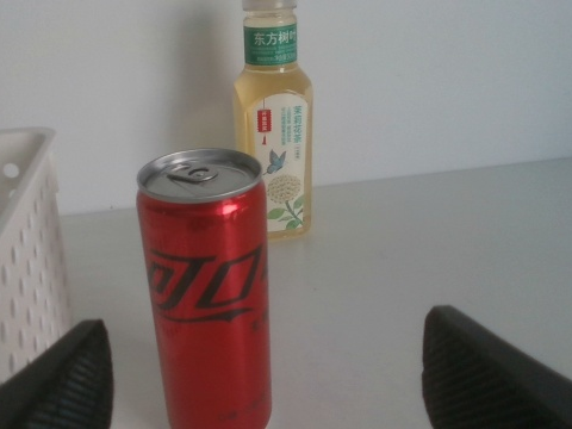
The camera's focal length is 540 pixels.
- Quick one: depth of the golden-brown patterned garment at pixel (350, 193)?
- I can't find the golden-brown patterned garment in this picture.
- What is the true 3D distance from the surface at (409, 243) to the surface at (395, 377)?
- It comes to 17.1 centimetres.
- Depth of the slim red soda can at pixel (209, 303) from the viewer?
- Its depth is about 23.2 centimetres.
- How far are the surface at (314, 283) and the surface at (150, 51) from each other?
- roughly 24.9 centimetres
